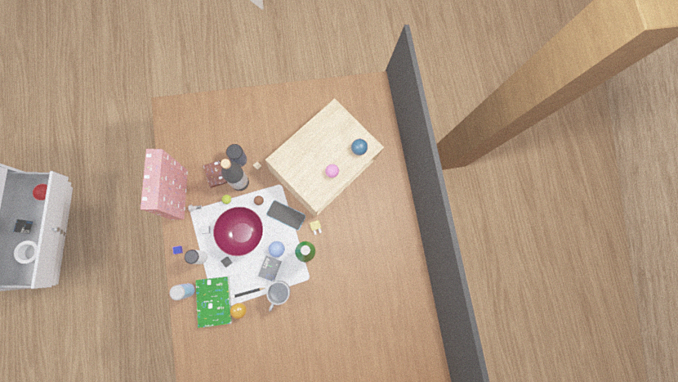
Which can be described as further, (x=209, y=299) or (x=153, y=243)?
(x=153, y=243)

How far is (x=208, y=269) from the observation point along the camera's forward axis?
149.4 centimetres

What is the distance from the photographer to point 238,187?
1.503 metres

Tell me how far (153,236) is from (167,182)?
988mm

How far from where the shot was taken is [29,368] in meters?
1.973

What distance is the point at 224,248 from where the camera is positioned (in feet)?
4.817

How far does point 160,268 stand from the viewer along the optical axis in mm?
2130

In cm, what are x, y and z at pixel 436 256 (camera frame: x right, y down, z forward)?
(38.1, 25.5, 144.9)

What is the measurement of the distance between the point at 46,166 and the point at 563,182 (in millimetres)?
3211

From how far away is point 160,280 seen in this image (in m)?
2.117

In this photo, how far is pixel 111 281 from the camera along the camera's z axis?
6.867 feet

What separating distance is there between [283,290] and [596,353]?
80.44 inches

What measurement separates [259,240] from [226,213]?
16.9 cm

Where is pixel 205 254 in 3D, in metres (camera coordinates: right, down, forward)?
(-0.528, 0.252, 1.471)

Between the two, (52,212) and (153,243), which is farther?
(153,243)

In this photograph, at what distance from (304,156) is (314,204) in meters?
0.191

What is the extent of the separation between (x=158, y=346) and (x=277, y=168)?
1362mm

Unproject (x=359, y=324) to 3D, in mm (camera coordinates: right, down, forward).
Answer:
(84, 541, 1508)

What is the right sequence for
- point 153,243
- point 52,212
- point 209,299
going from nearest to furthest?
point 209,299, point 52,212, point 153,243

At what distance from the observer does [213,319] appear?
143.4 centimetres

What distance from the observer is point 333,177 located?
1.441 meters

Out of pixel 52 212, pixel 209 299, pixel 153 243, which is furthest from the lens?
pixel 153 243
